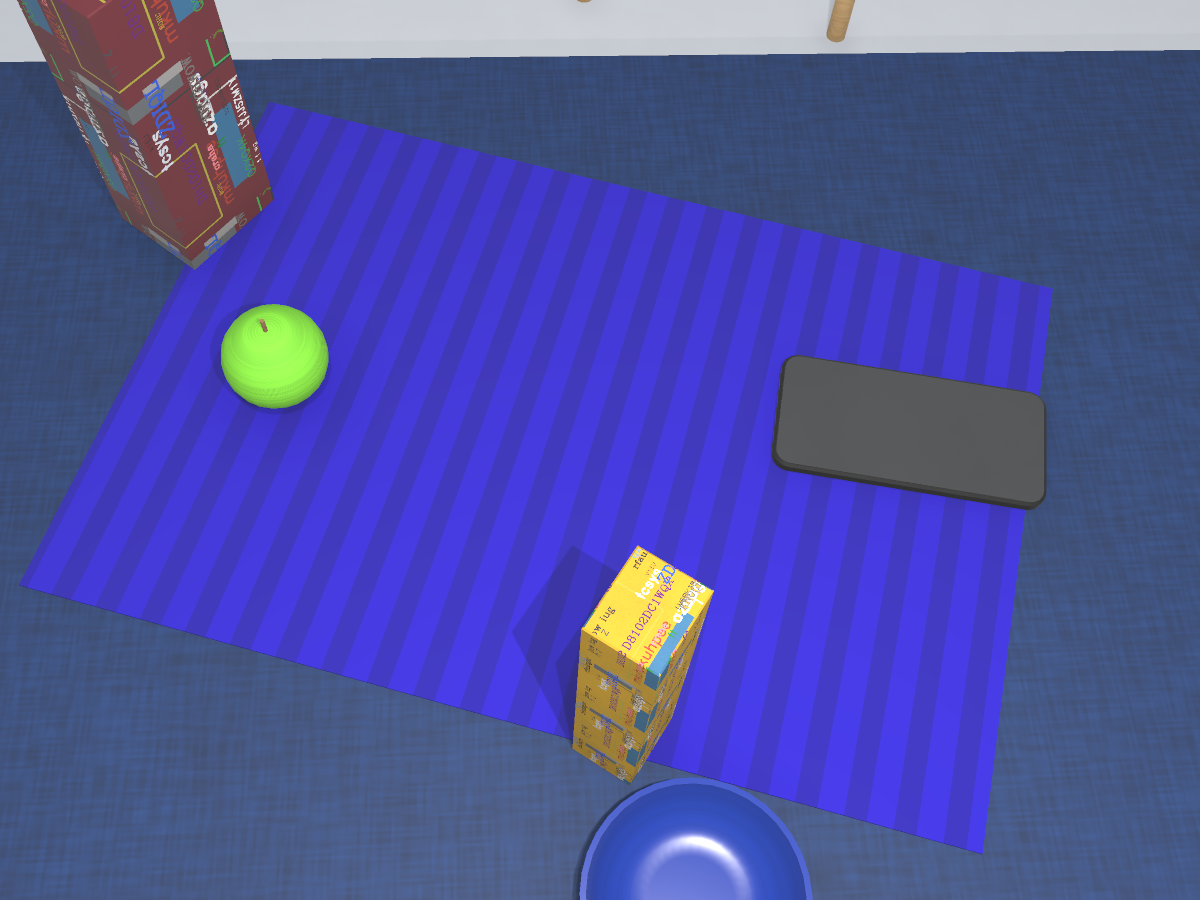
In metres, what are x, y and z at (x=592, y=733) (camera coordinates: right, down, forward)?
(-0.004, 0.137, 0.610)

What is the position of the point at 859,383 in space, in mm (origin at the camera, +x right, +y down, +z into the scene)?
(157, -40, 759)

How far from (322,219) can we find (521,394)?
183 millimetres

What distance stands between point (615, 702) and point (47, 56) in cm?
46.0

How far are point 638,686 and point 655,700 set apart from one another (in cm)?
1.7

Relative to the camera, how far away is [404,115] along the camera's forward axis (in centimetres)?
85.3

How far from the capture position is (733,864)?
634 mm

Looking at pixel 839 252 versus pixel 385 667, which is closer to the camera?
pixel 385 667

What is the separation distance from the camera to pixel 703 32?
6.109ft

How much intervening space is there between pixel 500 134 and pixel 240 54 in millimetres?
1117

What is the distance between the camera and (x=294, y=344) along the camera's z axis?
2.318 ft

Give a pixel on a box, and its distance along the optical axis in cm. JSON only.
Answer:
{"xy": [635, 662], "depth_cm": 48.5}

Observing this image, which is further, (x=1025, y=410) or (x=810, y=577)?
(x=1025, y=410)

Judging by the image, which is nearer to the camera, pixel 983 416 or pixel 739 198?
pixel 983 416

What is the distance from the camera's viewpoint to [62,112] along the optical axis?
844 mm

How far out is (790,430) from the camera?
2.437 ft

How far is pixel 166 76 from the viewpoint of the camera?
670 millimetres

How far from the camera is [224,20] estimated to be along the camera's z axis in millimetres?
1837
